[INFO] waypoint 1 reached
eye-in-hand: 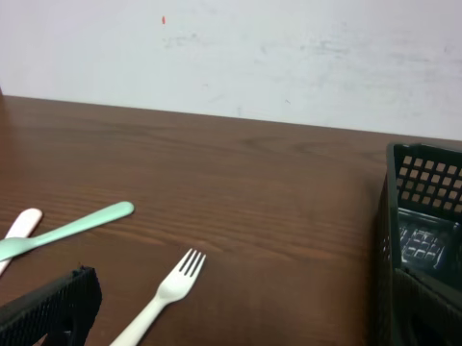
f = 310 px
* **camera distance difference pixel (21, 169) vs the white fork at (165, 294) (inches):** 6.1
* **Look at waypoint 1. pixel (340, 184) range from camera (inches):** 17.3
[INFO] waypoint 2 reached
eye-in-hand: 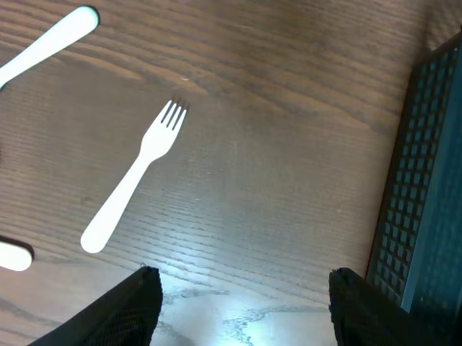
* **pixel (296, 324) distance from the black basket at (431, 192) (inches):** 7.2
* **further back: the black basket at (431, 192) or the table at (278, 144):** table
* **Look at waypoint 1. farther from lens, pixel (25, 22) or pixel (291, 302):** pixel (25, 22)
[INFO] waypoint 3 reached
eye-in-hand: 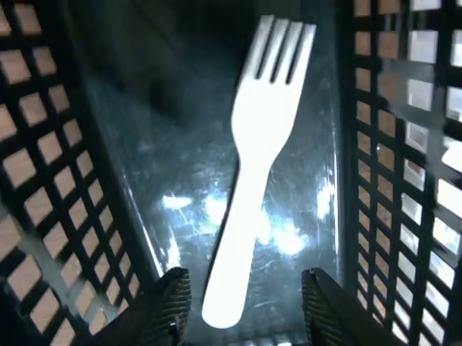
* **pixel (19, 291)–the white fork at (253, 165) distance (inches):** 3.6
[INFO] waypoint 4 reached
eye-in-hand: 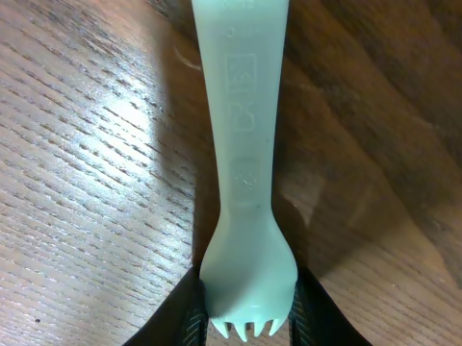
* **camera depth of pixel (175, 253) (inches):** 3.6
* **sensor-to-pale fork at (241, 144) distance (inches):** 2.8
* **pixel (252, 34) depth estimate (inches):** 2.3
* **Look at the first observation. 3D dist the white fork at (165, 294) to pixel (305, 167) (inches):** 11.3
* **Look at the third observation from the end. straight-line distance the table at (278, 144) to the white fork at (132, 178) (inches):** 5.6
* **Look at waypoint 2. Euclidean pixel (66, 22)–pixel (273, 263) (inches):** 11.6
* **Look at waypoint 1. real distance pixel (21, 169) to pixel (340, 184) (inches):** 17.3
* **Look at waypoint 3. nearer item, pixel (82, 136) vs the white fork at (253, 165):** pixel (82, 136)
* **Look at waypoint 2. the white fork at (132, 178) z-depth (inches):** 11.7
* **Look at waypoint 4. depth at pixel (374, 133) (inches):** 2.8
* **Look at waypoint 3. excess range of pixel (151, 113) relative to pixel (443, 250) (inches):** 1.5
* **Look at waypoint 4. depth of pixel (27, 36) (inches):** 2.5
